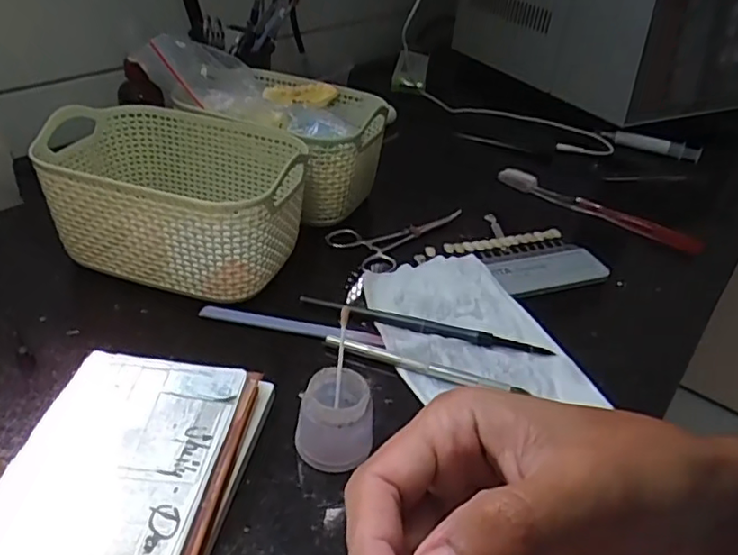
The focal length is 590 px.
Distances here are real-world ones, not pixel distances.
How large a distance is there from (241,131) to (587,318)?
287mm

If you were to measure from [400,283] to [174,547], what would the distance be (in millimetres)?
236

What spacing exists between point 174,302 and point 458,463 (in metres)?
0.27

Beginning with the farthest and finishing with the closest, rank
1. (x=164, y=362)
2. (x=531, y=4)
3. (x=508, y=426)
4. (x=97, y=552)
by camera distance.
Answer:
(x=531, y=4), (x=164, y=362), (x=97, y=552), (x=508, y=426)

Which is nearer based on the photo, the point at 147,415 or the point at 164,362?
the point at 147,415

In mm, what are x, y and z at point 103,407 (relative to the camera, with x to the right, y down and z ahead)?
(-130, 64, 292)

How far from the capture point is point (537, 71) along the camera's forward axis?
0.86m

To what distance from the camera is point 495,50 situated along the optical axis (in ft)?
3.08

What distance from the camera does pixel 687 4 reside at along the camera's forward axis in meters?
0.70

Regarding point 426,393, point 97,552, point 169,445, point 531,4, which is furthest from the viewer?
point 531,4

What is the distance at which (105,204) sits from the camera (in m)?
0.37

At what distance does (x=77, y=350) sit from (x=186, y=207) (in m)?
0.11

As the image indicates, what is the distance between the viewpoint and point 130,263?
0.39 metres

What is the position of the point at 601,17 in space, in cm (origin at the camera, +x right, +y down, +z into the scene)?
(30.3, -33.8, 77.4)

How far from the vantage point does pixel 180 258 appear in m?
0.37

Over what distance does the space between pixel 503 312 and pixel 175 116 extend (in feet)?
0.94

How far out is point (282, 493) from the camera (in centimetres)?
28.8

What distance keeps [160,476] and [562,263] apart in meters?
0.33

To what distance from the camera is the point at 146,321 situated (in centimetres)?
38.6

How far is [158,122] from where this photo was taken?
18.10 inches

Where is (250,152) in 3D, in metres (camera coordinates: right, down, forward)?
(-0.090, -0.095, 0.452)

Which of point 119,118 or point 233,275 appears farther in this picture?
point 119,118

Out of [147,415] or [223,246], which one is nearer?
[147,415]
